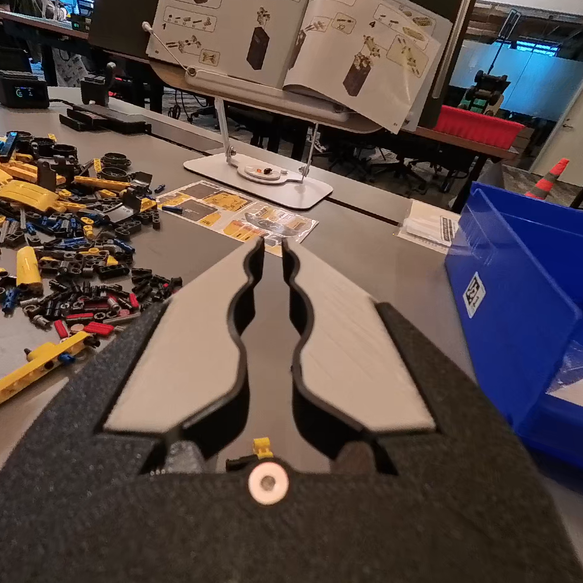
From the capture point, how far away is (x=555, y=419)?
0.621ft

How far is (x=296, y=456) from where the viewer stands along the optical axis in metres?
0.188

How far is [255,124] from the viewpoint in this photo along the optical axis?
2290 mm

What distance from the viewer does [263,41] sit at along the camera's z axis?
39.0 centimetres

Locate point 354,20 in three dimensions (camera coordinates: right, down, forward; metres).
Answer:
(0.069, -0.306, 0.361)

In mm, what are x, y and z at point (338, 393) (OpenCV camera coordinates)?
(10, 21, 72)

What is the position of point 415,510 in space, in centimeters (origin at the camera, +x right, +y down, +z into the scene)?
(1.8, 3.2, 5.2)

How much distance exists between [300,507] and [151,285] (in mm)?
251

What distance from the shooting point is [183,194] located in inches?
17.13

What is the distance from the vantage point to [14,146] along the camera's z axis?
1.301 ft

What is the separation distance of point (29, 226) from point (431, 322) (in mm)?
382

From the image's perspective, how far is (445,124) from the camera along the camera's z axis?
4.954ft

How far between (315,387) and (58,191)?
0.404 m

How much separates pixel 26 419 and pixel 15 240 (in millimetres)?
177

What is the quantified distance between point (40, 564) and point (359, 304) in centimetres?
8.1

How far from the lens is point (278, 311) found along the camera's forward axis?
28.4cm

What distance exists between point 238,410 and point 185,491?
0.070ft

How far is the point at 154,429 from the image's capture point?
0.064 meters
